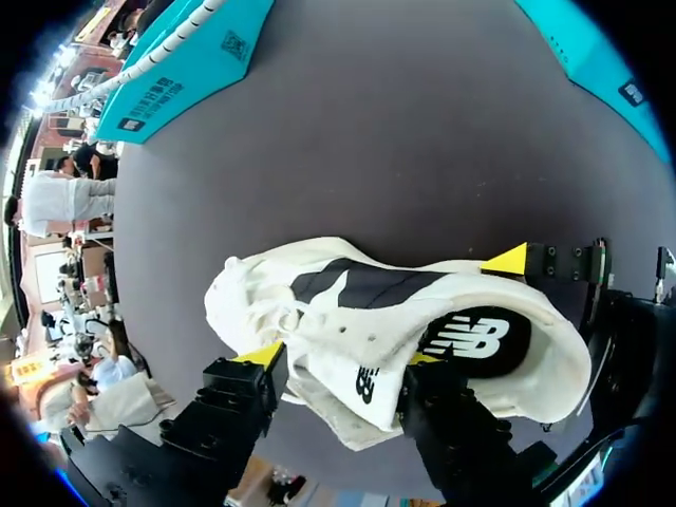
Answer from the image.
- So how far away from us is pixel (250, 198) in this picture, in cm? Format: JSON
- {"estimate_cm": 21.5}
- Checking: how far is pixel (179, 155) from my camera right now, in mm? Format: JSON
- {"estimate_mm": 257}
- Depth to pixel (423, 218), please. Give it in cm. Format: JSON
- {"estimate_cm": 16.4}
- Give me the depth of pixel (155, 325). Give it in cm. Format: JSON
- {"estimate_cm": 34.1}
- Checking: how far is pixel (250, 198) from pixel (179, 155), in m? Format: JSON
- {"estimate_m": 0.188}
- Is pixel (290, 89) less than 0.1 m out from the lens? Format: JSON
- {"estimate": false}
